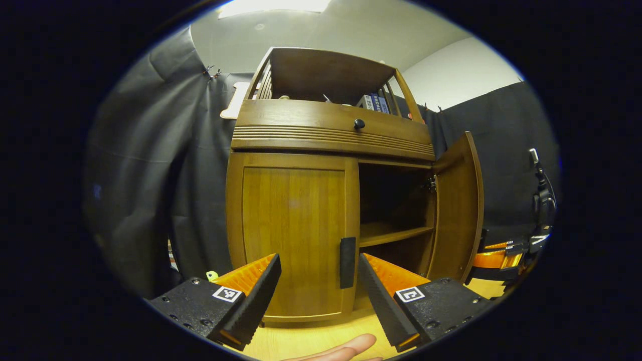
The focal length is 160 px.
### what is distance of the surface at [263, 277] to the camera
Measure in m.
0.09

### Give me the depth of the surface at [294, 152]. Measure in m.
0.29

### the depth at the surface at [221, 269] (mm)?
480

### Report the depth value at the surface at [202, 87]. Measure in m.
0.49

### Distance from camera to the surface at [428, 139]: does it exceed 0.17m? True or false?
True

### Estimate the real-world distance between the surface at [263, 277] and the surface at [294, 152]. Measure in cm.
24

